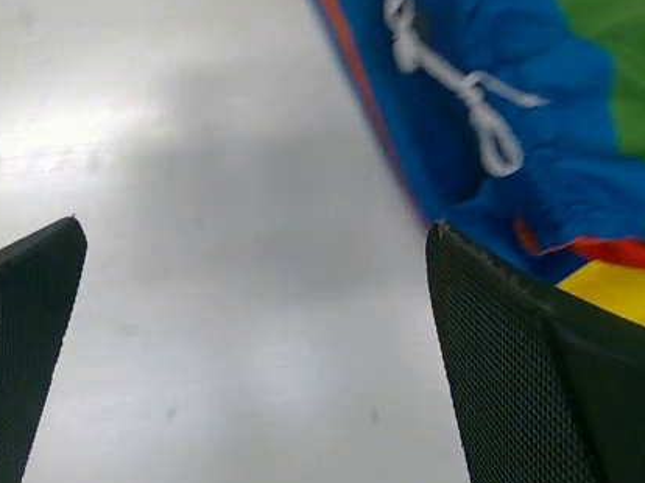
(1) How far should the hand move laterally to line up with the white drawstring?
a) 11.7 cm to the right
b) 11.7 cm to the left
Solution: a) 11.7 cm to the right
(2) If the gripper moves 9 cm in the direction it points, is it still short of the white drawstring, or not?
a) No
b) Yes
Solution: b) Yes
